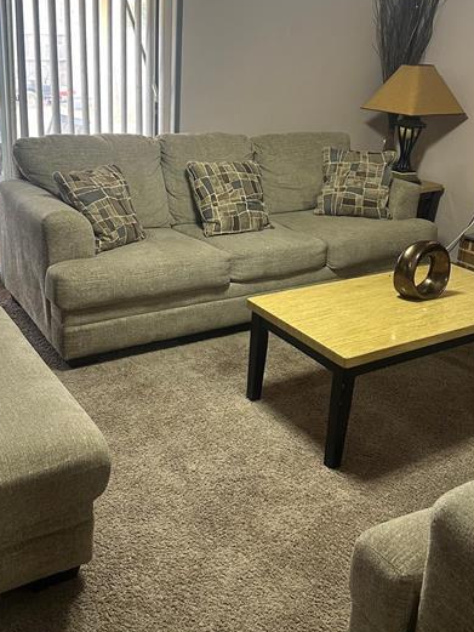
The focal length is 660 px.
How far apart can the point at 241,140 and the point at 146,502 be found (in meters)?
2.40

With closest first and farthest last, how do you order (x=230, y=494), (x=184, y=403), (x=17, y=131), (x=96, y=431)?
(x=96, y=431), (x=230, y=494), (x=184, y=403), (x=17, y=131)

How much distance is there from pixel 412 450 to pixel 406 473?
0.51 ft

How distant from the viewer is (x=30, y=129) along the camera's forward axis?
362cm

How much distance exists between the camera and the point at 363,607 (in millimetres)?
1407

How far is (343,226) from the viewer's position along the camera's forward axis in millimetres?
3750

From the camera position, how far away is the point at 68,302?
9.05 ft

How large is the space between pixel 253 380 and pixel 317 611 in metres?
1.07

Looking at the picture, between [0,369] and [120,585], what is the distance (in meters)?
0.68

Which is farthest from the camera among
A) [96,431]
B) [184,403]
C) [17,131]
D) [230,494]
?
[17,131]

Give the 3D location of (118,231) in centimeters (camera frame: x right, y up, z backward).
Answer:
(-56, 40, -309)

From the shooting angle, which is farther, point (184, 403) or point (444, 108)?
point (444, 108)

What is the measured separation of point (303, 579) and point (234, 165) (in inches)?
92.8

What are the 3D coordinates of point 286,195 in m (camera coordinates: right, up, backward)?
(0.31, 0.75, -4.03)

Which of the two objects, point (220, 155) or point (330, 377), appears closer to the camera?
point (330, 377)

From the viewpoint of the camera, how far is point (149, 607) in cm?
178

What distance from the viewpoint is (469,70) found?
14.6 ft

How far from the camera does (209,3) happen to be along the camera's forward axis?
3.91 meters

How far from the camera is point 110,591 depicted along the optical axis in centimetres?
182

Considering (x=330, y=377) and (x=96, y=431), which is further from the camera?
(x=330, y=377)

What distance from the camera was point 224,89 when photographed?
4172 millimetres

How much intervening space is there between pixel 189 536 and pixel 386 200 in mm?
2600

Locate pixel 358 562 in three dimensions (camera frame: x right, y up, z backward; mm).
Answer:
(251, -505, -1397)
